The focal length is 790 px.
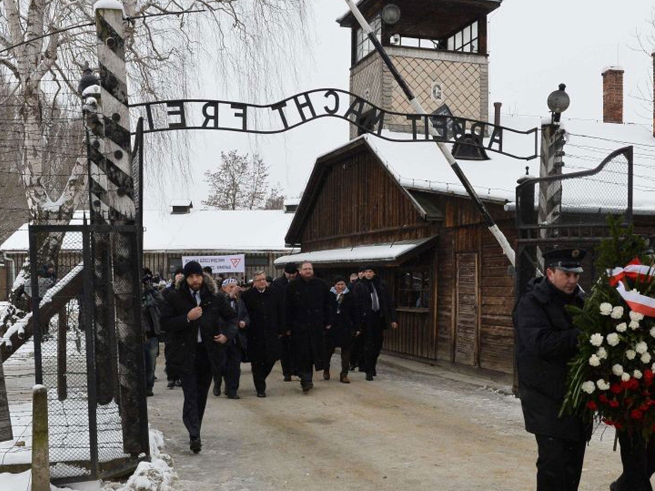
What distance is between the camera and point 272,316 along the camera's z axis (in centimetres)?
1272

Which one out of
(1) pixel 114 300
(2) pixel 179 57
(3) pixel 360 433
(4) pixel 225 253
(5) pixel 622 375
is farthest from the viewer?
(4) pixel 225 253

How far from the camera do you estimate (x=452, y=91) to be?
21.8m

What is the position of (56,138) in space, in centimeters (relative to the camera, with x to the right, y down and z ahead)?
(-509, -200, 1469)

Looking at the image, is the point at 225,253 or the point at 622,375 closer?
the point at 622,375

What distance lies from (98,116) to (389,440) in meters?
4.64

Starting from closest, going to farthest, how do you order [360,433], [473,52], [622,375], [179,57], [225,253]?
[622,375], [360,433], [179,57], [473,52], [225,253]

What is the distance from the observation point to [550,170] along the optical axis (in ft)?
35.1

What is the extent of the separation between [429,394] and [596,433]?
3644 mm

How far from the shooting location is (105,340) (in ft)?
25.8

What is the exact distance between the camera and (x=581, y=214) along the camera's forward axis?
41.9 ft

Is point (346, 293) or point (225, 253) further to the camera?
point (225, 253)

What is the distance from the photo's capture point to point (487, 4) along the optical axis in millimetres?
21569

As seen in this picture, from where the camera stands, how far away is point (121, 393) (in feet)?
23.5

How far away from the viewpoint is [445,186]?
14.9 meters

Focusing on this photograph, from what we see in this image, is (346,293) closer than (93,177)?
No

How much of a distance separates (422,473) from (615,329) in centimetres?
299

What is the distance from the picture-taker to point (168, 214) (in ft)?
137

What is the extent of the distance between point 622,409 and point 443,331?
36.5 feet

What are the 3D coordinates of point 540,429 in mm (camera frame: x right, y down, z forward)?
(1366, 1177, 5081)

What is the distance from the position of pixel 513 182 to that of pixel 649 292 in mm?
10106

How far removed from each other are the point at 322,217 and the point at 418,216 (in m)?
7.01

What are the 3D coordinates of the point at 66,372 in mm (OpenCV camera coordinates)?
(-3007, 1460, 8988)
